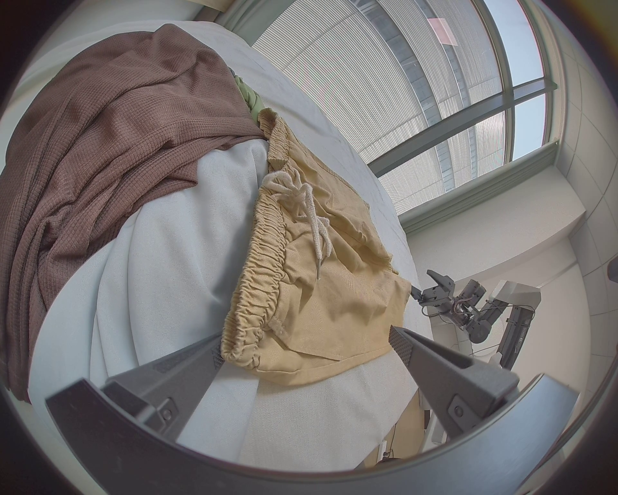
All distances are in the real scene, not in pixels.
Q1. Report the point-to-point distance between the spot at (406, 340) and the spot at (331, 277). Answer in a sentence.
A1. I get 5.8in.

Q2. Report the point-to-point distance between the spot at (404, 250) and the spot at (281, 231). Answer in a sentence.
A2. I get 39.7in.

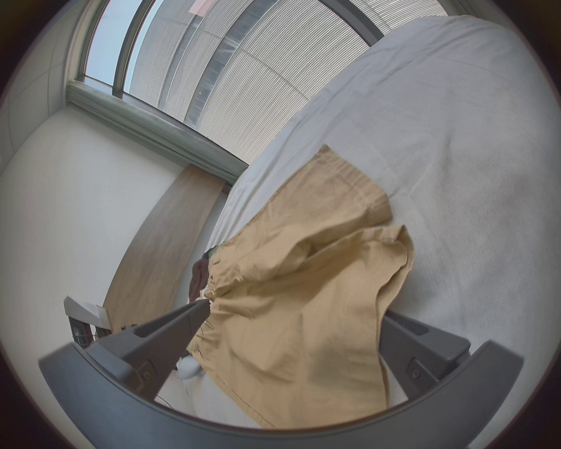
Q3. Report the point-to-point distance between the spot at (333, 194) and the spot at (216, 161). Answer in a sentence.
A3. I get 49.1in.

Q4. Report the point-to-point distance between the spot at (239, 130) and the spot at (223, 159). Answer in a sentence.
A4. I get 11.0in.

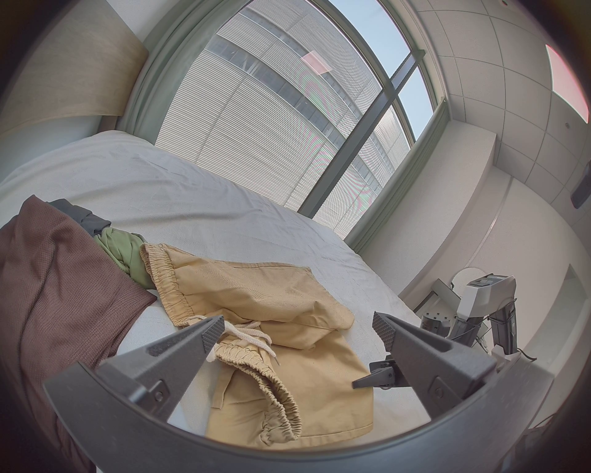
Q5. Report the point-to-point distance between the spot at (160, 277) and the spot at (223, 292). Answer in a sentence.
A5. I get 3.2in.

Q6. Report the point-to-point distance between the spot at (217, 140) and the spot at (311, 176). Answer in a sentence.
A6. I get 31.6in.

